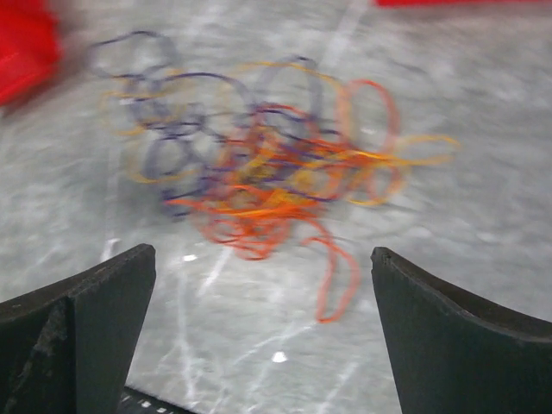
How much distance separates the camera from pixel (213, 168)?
About 29.5 centimeters
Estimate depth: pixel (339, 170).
About 26.2 centimeters
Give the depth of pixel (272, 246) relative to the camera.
About 28.4 centimeters
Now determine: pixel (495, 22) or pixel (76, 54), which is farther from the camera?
Pixel (76, 54)
